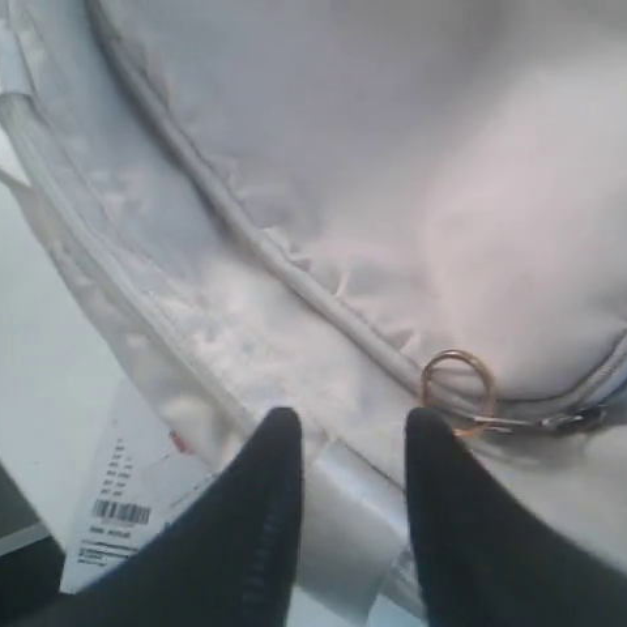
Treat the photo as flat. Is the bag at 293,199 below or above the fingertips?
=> above
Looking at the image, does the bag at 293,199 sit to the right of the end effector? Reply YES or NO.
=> NO
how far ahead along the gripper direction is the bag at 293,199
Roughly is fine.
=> 0.20 meters
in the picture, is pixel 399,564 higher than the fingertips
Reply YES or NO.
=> NO
